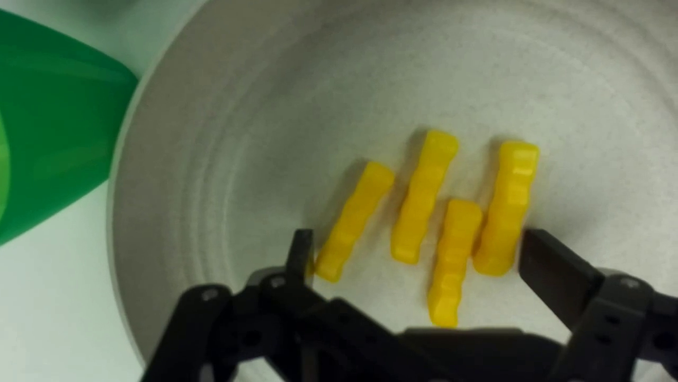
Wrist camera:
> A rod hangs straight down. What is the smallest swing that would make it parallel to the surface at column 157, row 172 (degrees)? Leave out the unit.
30
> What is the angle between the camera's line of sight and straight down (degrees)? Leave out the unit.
18
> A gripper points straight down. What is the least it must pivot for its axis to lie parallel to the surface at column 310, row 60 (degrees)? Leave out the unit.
67
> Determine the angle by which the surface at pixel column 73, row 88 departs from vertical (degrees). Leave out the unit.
9
